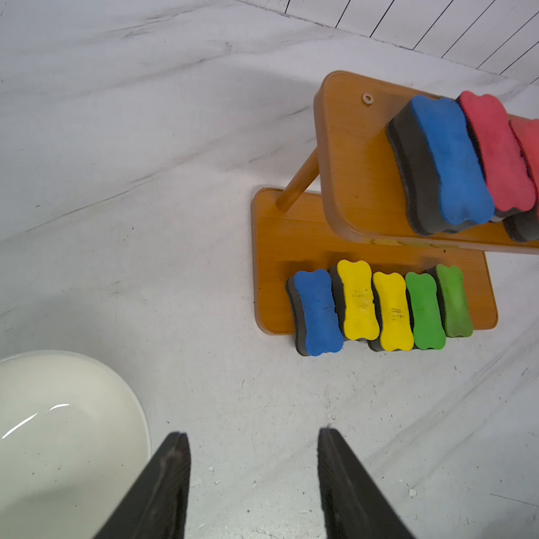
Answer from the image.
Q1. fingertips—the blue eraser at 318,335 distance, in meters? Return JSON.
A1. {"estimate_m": 0.17}

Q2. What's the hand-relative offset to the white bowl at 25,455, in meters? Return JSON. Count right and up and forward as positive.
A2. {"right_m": -0.15, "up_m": -0.11, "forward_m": 0.07}

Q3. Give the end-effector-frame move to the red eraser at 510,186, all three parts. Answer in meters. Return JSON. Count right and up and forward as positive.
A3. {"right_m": 0.15, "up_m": 0.05, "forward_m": 0.11}

